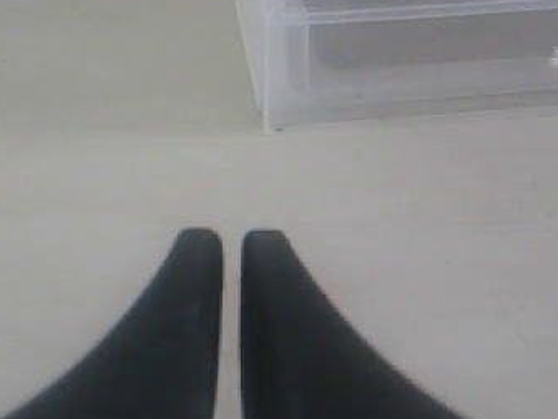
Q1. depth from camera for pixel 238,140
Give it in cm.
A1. The depth is 46.2 cm.

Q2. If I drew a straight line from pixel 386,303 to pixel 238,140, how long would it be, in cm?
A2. I'd say 14.0 cm.

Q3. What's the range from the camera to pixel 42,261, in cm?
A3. Approximately 39.0 cm.

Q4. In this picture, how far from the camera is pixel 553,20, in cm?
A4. 45.8 cm.

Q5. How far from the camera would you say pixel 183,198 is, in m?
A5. It's about 0.424 m away.

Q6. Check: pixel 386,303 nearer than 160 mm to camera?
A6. no

